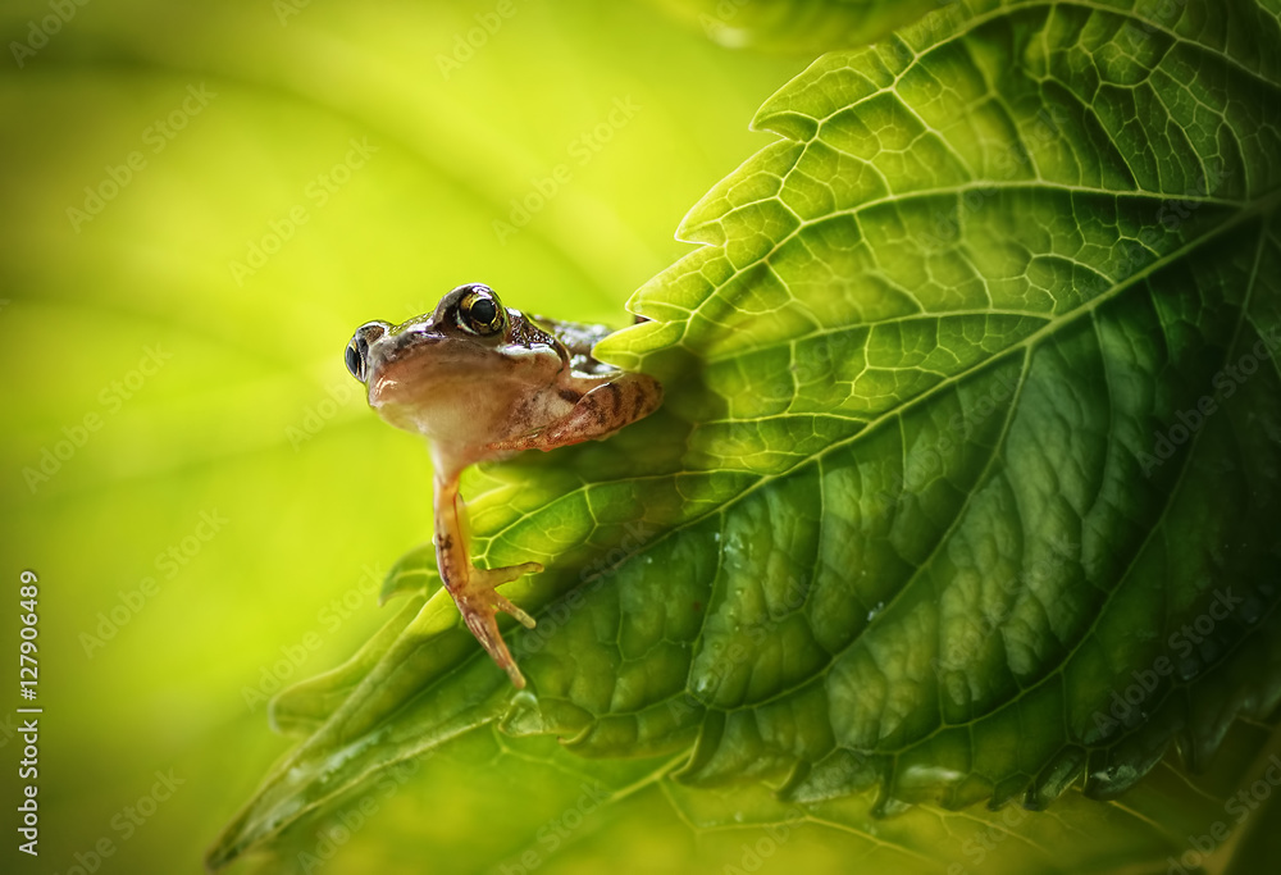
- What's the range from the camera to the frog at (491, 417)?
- ~7.9 cm.
